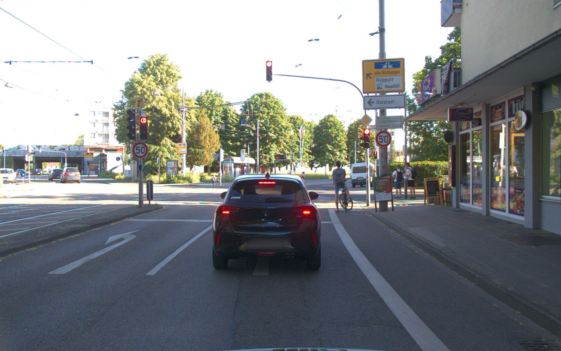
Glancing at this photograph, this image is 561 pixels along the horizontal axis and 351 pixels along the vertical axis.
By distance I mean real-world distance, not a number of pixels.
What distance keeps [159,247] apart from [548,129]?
886 cm

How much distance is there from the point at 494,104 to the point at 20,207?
18.0 meters

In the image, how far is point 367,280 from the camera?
6736 millimetres

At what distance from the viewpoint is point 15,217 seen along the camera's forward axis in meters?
15.1

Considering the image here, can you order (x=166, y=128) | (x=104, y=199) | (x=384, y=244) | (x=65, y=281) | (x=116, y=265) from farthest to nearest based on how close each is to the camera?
(x=166, y=128), (x=104, y=199), (x=384, y=244), (x=116, y=265), (x=65, y=281)

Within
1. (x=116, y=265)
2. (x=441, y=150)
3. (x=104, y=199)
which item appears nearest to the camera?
(x=116, y=265)

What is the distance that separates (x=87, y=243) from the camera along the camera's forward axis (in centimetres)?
979

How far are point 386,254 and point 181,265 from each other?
3718 mm

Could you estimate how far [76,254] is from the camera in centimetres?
847

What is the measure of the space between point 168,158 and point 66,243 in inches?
2048

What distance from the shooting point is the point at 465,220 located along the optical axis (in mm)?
12717

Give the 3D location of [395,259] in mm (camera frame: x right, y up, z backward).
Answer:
(1929, -1454, -8266)

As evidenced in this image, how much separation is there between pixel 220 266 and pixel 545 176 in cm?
774

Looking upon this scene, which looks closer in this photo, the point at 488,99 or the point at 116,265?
the point at 116,265

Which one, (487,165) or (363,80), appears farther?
(363,80)

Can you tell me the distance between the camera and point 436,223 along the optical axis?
12146mm

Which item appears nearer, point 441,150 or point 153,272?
point 153,272

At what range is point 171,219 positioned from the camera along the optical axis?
14.3 m

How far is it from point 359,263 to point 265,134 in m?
67.9

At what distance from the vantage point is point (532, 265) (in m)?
6.94

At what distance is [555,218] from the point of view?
1009cm

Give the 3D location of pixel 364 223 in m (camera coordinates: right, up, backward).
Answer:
(2.35, -1.42, -13.96)

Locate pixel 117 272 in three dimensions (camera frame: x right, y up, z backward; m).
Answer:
(-2.50, -1.41, -7.05)
